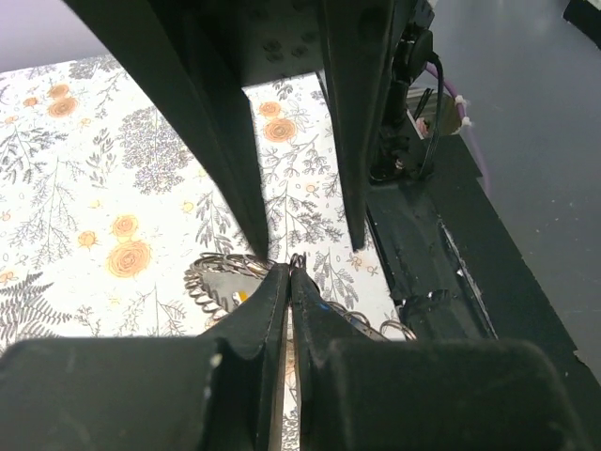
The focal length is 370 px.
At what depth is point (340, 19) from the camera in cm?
9.3

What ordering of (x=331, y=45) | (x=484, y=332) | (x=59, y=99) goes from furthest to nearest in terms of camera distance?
(x=59, y=99), (x=484, y=332), (x=331, y=45)

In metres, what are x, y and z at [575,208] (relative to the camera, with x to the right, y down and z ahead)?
(0.272, -0.020, 0.351)

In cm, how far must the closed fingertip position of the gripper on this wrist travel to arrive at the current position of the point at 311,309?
5.4

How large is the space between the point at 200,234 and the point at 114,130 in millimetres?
208

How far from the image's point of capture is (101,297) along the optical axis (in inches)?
13.24

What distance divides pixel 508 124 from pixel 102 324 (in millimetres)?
471

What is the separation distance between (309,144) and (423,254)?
0.583ft

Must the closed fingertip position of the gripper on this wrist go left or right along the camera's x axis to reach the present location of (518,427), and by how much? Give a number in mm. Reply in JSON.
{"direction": "right", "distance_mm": 19}

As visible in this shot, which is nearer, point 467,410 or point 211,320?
point 467,410

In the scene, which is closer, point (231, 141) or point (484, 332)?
point (231, 141)

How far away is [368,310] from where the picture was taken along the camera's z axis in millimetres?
311

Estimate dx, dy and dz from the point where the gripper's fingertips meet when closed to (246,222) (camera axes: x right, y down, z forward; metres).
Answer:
(-0.016, -0.020, -0.013)

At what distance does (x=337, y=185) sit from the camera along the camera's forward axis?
38.6 centimetres

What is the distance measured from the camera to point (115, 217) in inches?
15.16

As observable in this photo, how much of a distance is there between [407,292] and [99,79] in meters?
0.505

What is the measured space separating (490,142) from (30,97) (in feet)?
1.978

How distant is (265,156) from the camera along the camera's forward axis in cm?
41.6

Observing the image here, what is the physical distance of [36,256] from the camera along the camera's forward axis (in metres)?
0.366

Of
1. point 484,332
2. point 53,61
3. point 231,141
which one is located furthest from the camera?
point 53,61

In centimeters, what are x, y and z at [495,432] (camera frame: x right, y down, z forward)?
(1.6, 1.6, 2.9)

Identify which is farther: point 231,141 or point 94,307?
point 94,307

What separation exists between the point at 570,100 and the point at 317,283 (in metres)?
0.381

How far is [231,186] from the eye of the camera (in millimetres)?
128

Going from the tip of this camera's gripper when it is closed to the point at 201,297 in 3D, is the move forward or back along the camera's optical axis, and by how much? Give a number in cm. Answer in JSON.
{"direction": "forward", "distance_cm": 17.9}

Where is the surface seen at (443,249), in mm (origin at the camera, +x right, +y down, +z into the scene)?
(139, 19, 338)

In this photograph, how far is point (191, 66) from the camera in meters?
0.103
